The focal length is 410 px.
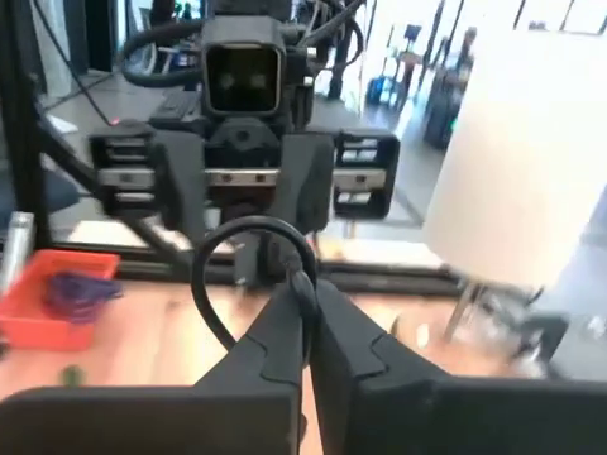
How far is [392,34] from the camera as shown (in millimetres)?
4479

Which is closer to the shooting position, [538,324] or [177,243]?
[538,324]

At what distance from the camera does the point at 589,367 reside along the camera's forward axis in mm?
2018

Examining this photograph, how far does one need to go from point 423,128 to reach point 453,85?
1.732ft

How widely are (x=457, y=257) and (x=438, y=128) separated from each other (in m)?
4.614

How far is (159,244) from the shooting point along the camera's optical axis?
0.615m

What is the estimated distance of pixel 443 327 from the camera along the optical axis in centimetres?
60.4

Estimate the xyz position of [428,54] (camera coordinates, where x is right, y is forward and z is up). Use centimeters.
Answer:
(129.9, 448.3, 182.3)

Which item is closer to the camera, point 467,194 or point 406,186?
point 467,194

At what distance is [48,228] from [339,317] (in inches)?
24.40

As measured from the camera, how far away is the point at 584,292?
2.638 metres

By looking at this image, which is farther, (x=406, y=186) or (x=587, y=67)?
(x=406, y=186)

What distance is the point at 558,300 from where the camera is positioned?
251.2cm

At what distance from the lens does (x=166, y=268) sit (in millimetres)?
648

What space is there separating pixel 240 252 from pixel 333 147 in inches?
19.26

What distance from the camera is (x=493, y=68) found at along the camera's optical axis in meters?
0.423

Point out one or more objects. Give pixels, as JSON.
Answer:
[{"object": "cable", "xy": [239, 247]}]

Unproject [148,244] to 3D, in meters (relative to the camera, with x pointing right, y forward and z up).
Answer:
(-0.239, 0.612, -0.026)
